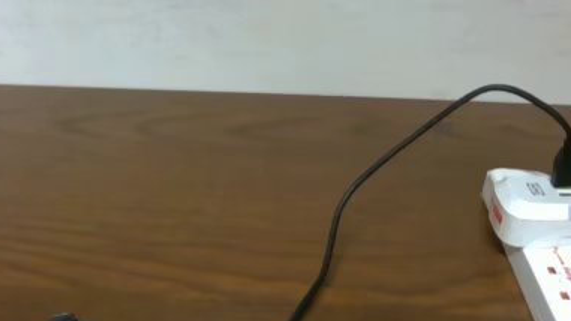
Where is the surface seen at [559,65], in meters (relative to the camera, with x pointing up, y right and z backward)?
(0.116, 0.333, -0.570)

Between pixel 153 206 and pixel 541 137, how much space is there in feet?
1.333

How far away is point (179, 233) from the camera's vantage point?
1.274ft

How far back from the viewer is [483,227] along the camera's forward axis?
38.4 cm

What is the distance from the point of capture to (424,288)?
0.328 m

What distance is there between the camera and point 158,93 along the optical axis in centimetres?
63.4

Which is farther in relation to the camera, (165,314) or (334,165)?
(334,165)

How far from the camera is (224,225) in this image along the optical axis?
1.300 ft

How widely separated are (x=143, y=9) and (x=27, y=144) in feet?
0.685

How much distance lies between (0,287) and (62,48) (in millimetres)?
387

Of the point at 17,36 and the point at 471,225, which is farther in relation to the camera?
the point at 17,36

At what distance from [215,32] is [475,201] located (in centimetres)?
37.1

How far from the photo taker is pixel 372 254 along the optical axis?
0.360 metres

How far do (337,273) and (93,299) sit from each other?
167 mm

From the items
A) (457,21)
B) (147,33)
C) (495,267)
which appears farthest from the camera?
(147,33)

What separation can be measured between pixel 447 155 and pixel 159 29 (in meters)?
0.378

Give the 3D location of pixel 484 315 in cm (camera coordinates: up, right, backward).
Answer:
(-10.1, 12.9, -30.5)

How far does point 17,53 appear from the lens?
0.653m

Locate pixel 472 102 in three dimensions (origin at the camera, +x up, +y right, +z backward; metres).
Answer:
(0.072, 0.234, -0.593)

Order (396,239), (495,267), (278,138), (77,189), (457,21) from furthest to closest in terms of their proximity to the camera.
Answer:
(457,21)
(278,138)
(77,189)
(396,239)
(495,267)

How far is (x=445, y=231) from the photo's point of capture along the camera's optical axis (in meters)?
0.380

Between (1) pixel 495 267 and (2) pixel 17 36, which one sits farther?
(2) pixel 17 36

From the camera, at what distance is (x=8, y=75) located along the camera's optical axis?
0.671 metres
